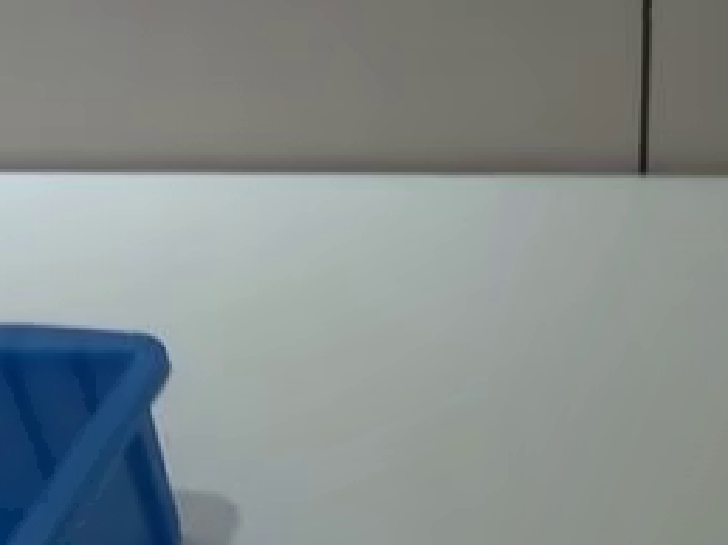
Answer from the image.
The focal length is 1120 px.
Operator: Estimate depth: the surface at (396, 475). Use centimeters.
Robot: Approx. 38.6cm
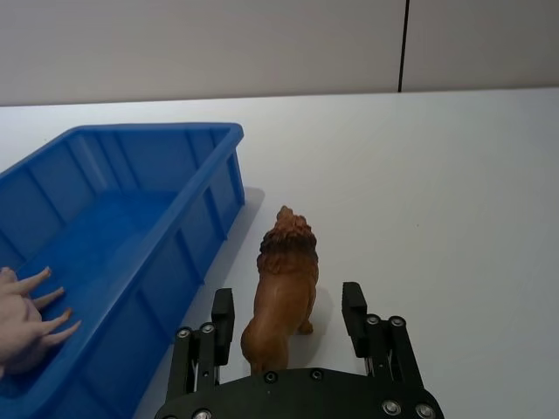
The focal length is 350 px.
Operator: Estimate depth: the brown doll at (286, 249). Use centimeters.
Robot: Approx. 17.8cm
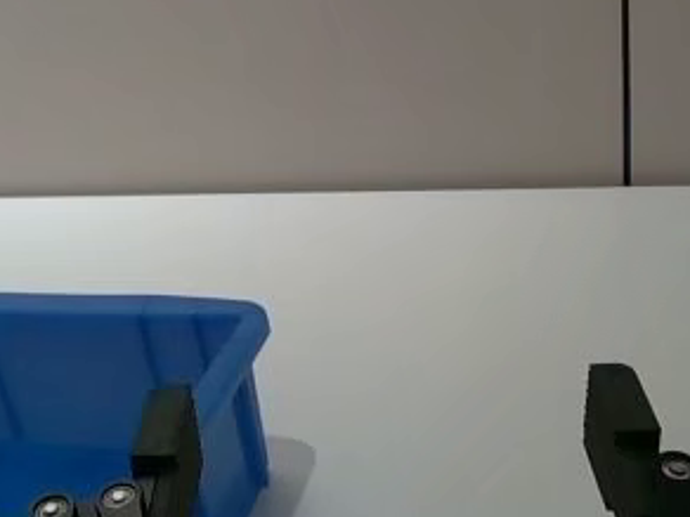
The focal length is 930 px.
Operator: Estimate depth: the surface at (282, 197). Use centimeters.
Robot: Approx. 61.4cm
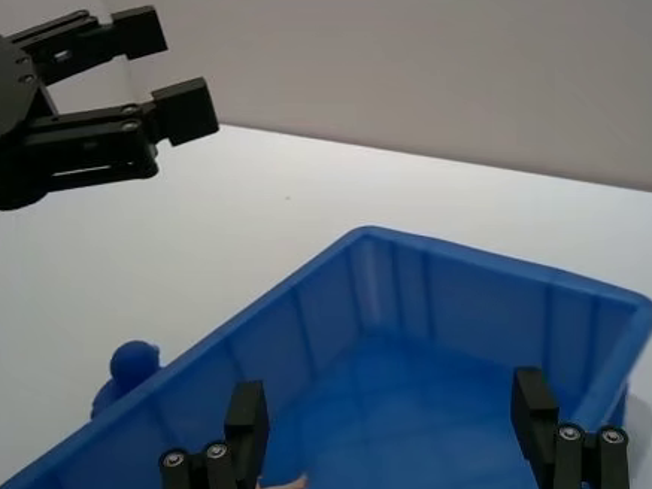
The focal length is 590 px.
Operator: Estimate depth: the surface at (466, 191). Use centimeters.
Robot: Approx. 53.6cm
